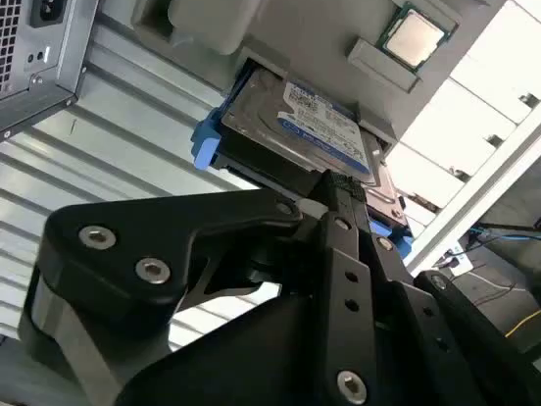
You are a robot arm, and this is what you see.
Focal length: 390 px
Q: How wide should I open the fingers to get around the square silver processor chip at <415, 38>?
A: About 1.3 in, judging by the image.
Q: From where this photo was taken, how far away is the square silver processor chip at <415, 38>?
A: About 10.7 in.
